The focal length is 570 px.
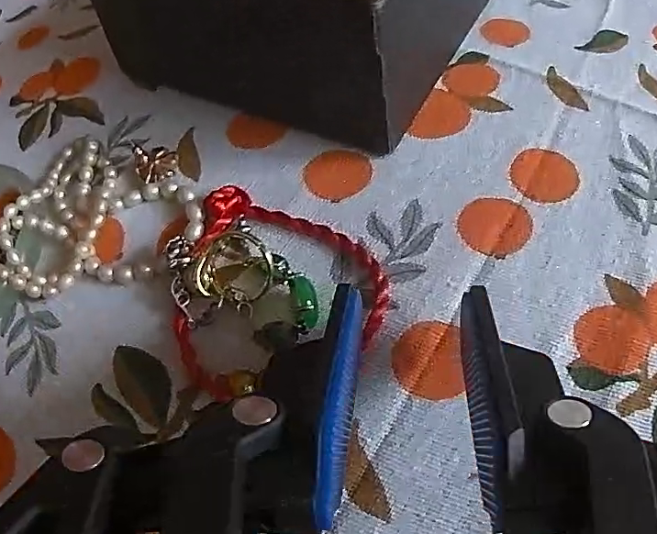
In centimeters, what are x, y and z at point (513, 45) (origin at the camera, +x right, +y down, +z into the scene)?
(6.9, -8.2, 19.2)

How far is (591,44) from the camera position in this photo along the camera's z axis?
0.612 ft

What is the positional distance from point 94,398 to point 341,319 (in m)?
0.080

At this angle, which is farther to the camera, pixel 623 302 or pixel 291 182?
pixel 291 182

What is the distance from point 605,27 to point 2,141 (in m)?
0.257

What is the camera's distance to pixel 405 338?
5.48 inches

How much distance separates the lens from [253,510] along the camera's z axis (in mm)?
73

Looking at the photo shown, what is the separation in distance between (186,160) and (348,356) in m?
0.111

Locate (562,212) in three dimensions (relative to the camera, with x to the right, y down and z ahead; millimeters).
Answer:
(66, -14, 150)

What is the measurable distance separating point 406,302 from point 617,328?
55 millimetres

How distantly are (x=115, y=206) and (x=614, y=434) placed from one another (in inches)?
6.28

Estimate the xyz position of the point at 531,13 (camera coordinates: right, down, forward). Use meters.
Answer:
(0.081, -0.102, 0.201)

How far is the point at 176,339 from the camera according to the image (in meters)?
0.148

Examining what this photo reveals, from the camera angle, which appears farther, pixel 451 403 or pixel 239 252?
pixel 239 252

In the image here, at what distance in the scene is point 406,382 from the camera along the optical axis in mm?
133

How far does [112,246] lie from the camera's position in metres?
0.170

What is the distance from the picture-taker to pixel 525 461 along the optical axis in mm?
76

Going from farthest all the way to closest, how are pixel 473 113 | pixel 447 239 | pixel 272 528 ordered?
pixel 473 113 → pixel 447 239 → pixel 272 528

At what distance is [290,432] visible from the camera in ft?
0.278

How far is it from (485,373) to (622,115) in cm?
12.2

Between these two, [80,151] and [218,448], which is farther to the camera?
[80,151]

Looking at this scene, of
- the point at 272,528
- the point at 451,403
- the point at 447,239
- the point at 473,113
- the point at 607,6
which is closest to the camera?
the point at 272,528

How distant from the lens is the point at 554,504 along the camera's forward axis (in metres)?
0.070
